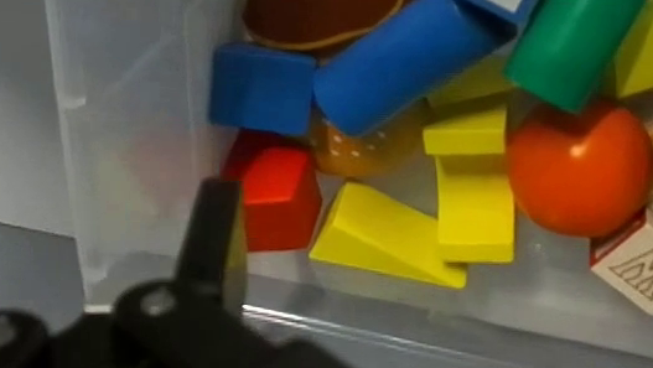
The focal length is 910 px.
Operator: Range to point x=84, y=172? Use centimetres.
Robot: Estimated at 27.7 centimetres.
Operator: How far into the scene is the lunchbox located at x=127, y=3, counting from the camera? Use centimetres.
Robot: It's about 26.6 centimetres away.
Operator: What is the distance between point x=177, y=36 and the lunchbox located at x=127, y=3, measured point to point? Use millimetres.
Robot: It comes to 35 millimetres.
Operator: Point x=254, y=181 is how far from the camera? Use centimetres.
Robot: Looks like 34.9 centimetres.
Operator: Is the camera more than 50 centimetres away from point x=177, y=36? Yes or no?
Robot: No
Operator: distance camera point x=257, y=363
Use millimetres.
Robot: That's 98 millimetres.
